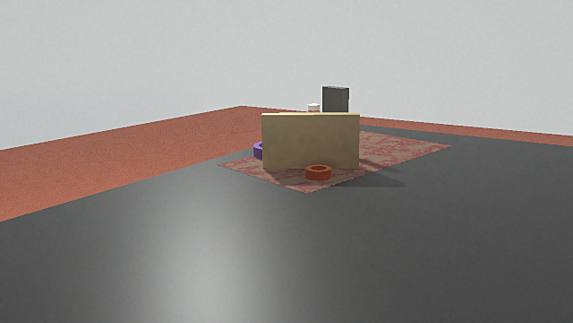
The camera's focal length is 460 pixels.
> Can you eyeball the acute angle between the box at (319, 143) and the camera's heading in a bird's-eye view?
roughly 83 deg
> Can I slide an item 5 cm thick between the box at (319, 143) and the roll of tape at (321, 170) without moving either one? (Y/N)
N
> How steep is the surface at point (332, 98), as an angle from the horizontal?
roughly 90 deg
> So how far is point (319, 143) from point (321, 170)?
roughly 9 cm
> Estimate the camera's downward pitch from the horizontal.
roughly 15 deg
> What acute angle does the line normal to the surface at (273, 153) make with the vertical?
roughly 90 deg
